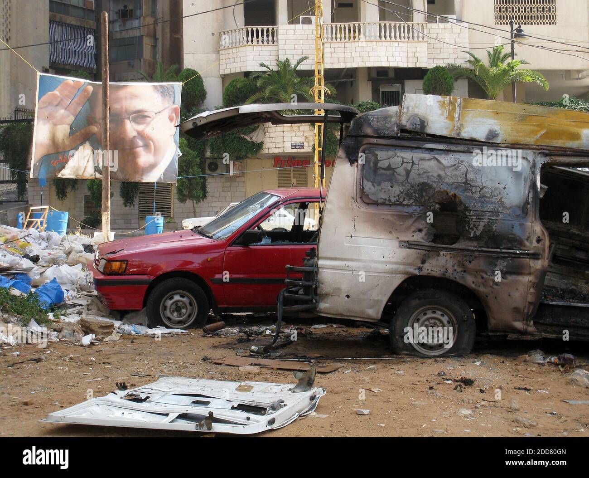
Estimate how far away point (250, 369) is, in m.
5.867
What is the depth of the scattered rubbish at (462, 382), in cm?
529.3
